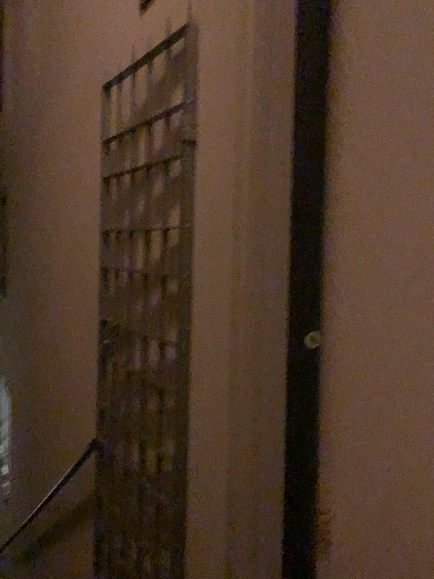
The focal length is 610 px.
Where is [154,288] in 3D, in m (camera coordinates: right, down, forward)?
(-0.22, 0.00, 2.09)

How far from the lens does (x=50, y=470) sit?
12.9ft

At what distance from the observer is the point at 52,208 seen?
12.8ft

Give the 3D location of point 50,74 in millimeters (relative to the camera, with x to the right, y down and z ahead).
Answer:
(-1107, -1423, 4016)

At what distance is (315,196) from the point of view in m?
1.61

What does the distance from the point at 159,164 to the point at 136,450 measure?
3.39ft

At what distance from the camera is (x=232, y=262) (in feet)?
5.13

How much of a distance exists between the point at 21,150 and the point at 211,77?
3.36 meters

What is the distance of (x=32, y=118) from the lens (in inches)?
171

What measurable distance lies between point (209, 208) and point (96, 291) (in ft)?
4.70

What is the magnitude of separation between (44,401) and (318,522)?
2.56m

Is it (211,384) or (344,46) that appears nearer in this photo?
(211,384)

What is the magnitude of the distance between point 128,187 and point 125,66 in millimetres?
468

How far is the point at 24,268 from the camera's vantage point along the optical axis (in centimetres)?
434

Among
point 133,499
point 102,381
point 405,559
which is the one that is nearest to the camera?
point 405,559

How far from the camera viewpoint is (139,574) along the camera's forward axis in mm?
2183

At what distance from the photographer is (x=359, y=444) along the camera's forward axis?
6.31ft

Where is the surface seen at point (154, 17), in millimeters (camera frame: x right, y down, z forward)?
(-217, -937, 2093)

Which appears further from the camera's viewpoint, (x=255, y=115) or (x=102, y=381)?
(x=102, y=381)

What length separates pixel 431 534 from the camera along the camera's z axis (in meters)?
2.23

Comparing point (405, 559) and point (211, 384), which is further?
point (405, 559)

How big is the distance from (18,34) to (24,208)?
1.56 meters

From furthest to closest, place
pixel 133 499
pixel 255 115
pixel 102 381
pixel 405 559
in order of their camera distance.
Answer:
1. pixel 102 381
2. pixel 133 499
3. pixel 405 559
4. pixel 255 115
